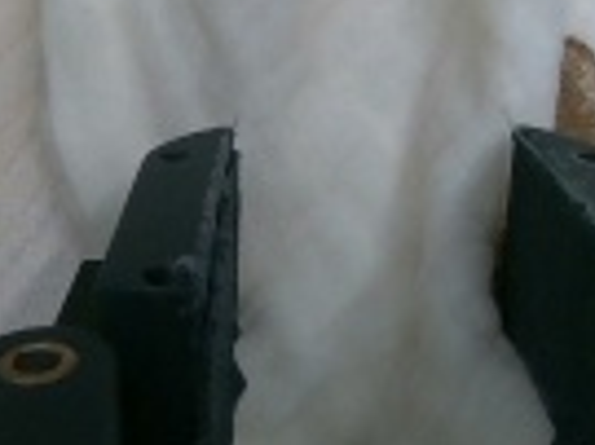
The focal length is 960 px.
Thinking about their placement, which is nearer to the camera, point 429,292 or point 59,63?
point 429,292

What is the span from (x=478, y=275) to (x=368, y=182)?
0.015 metres

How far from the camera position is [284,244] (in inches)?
3.89

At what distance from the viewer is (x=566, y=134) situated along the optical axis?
0.095m

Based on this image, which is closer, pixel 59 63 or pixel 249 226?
pixel 249 226

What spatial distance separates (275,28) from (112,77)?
0.073ft

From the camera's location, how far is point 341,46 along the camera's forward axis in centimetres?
12.3

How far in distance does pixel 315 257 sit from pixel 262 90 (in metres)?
0.028

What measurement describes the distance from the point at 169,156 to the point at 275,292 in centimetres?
1.7

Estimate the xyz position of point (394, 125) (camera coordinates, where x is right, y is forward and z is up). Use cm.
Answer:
(1.0, 10.3, 1.1)

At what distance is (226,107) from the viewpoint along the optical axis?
0.116 meters

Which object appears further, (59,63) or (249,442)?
(59,63)

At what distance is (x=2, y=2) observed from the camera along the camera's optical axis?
12.7 centimetres

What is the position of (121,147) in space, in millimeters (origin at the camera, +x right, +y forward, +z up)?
(-22, 121, 10)

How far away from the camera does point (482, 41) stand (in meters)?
0.104

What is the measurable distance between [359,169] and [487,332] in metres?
0.021

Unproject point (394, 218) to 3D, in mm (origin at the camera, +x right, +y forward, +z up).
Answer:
(10, 99, 1)

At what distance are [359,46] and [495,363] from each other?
46mm

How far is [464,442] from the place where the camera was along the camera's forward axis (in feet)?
0.302

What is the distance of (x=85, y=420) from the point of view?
64 millimetres

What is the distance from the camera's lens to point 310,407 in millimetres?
94
